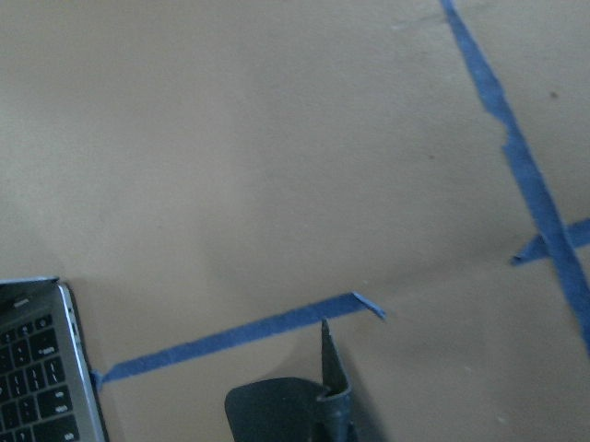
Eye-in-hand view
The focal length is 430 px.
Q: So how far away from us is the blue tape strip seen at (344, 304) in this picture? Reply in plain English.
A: I'd estimate 212 mm.
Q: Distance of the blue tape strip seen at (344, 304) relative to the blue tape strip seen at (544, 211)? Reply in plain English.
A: approx 98 mm
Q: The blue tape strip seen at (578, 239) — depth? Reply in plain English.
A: It's 176 mm away.
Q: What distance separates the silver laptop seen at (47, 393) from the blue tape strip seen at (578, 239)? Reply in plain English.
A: Somewhere around 316 mm.
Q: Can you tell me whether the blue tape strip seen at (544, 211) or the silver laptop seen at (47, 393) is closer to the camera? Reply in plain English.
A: The blue tape strip is nearer.
